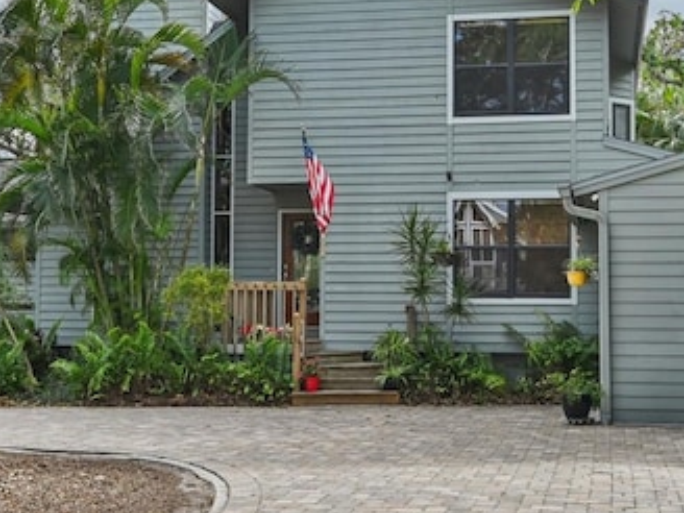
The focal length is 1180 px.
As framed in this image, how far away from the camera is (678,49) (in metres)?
31.7

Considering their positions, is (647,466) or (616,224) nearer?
(647,466)

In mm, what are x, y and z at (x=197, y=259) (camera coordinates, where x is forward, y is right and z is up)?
(18280, -2254, -47)

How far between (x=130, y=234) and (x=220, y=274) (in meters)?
1.37

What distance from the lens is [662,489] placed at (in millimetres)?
8632

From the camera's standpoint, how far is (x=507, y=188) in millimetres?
16347

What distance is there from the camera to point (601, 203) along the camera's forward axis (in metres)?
13.2

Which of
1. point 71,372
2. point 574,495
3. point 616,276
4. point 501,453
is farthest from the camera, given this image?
point 71,372

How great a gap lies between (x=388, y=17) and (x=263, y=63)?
75.1 inches

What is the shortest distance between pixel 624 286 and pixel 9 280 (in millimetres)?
9981

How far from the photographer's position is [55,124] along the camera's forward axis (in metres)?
15.7

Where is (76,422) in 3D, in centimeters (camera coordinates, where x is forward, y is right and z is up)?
(1349, -304, -189)

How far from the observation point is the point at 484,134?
1643 centimetres

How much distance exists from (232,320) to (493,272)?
376 cm

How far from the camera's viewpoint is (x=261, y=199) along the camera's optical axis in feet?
59.3

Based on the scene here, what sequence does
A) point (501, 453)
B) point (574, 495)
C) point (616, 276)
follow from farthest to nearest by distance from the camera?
1. point (616, 276)
2. point (501, 453)
3. point (574, 495)

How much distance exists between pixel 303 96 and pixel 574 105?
379 centimetres

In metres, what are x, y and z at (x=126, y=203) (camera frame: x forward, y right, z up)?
(15.91, -2.93, 0.72)

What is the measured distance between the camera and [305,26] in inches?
665

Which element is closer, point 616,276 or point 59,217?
point 616,276

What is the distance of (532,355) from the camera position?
1563cm

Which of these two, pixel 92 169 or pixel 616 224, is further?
pixel 92 169

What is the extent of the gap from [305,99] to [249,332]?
3.43 metres
